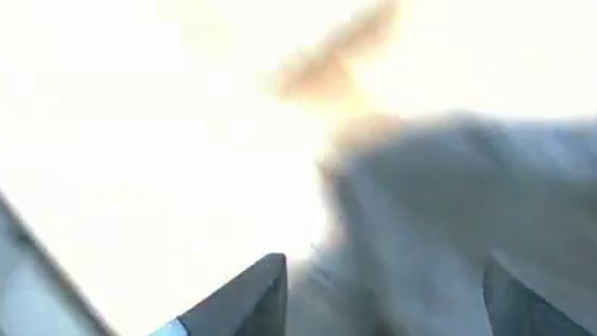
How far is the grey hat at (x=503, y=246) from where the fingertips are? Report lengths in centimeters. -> 10.8 centimetres in a straight line.
